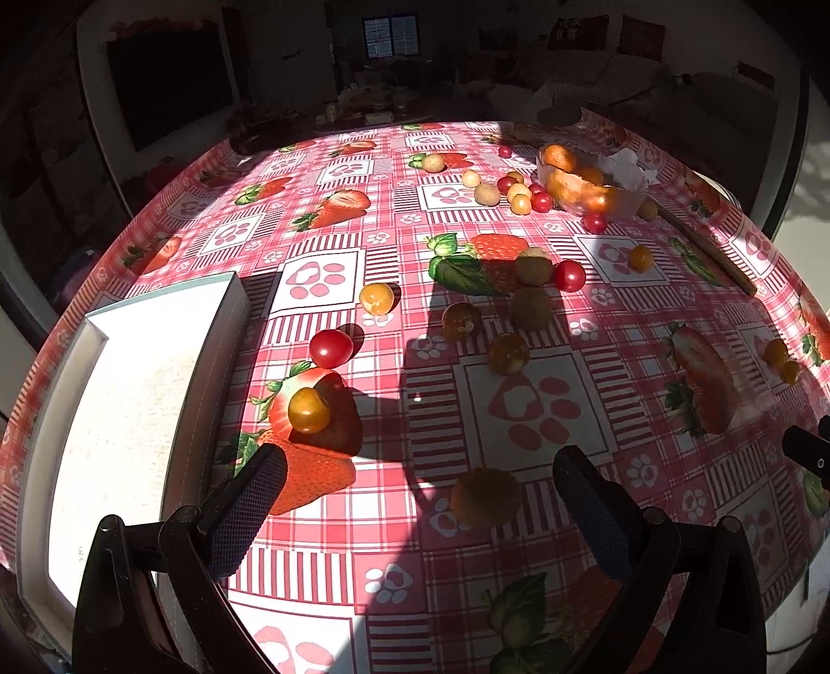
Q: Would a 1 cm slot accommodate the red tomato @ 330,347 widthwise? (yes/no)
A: No
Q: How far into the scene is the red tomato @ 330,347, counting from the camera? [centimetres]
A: It's 16.3 cm away.
